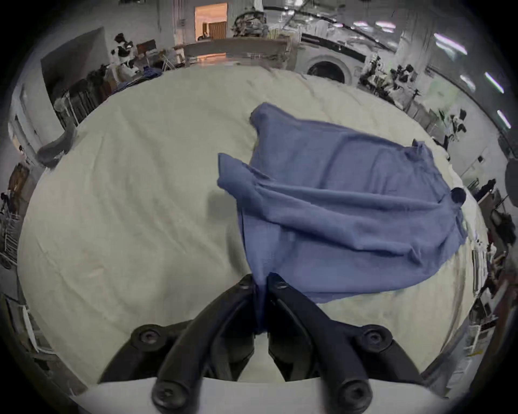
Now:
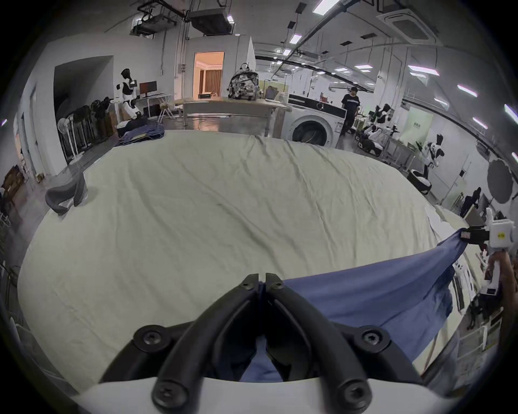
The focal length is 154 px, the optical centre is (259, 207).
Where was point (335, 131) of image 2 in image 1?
[354, 75]
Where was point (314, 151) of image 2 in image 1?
[331, 84]
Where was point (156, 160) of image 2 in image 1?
[151, 92]
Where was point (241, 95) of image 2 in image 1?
[247, 34]
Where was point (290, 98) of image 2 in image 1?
[302, 36]
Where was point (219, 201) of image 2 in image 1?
[215, 110]
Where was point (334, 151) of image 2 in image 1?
[353, 88]
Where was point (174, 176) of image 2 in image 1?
[167, 98]
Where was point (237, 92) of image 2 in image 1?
[243, 30]
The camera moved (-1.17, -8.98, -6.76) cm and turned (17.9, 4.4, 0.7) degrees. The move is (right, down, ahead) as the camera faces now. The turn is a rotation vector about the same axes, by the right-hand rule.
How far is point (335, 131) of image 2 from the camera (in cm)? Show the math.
Match in image 1: (354, 75)
Lens distortion: too large to triangulate
Depth ~ 126.3 cm
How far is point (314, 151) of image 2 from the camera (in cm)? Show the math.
Match in image 1: (331, 84)
Lens distortion: too large to triangulate
Depth ~ 75.6 cm
